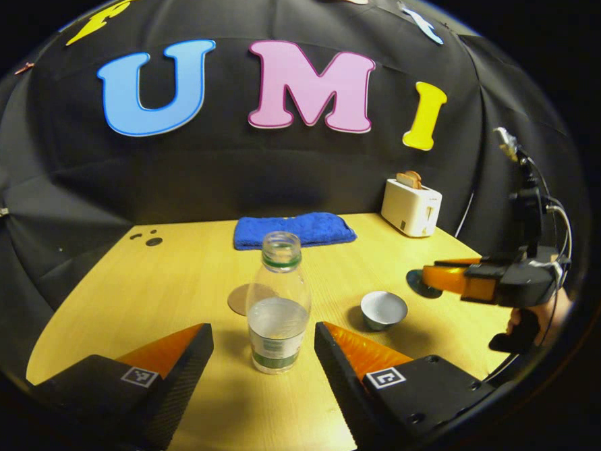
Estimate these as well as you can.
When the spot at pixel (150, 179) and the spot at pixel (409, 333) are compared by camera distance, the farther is the spot at pixel (150, 179).
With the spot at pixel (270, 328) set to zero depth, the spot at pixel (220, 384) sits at 3.0 cm.
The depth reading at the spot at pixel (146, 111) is 36.9 cm.
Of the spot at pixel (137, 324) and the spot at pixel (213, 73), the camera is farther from the spot at pixel (213, 73).
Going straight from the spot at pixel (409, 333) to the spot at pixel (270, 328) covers 27.3 cm.
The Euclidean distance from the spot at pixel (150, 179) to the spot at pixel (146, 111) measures 22.5 cm.
